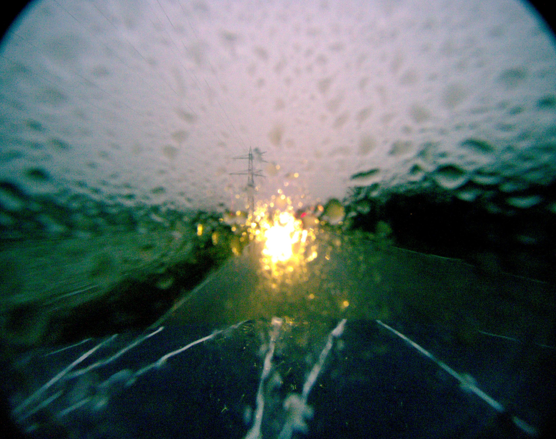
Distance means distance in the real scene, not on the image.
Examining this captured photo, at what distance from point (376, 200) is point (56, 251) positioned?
151 feet

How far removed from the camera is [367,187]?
86.7 ft

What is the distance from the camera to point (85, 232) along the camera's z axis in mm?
67421

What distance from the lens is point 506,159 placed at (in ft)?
30.2

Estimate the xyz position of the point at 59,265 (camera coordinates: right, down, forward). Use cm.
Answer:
(-2269, 455, 2013)

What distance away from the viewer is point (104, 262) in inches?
836

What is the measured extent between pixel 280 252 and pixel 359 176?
20490 mm

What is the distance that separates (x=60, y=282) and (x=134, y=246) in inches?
828

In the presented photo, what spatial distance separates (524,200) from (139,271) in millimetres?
24623

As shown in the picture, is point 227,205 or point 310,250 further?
point 227,205

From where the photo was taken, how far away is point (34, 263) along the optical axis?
2147 centimetres

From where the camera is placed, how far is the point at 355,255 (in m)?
8.84

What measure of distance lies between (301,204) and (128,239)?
43259 mm

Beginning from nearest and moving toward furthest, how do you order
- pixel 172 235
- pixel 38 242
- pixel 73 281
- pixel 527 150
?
pixel 527 150 < pixel 73 281 < pixel 38 242 < pixel 172 235

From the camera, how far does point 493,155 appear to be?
11043 millimetres

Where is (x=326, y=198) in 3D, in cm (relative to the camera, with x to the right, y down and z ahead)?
(1172, -568, 4858)

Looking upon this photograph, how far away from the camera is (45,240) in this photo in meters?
44.5

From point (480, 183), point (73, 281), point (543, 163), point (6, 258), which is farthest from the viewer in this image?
point (6, 258)

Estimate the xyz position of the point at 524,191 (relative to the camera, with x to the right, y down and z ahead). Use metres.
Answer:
(10.96, -1.32, 8.73)

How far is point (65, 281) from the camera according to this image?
14.8 metres

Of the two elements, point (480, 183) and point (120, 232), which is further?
point (120, 232)

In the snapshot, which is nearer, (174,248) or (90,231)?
(174,248)

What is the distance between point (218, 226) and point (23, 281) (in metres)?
15.6
